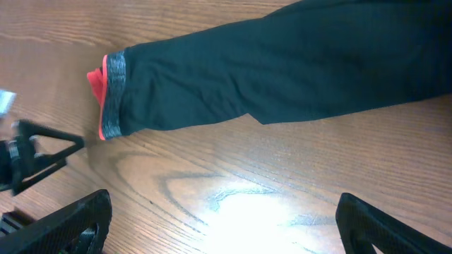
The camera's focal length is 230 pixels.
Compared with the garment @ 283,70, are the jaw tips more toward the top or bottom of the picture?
The jaw tips are nearer the bottom of the picture than the garment @ 283,70.
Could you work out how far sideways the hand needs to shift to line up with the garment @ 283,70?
About 82 millimetres right, I think.
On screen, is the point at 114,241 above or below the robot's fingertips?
The point at 114,241 appears below the robot's fingertips in the shot.
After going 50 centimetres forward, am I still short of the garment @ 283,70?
Nope
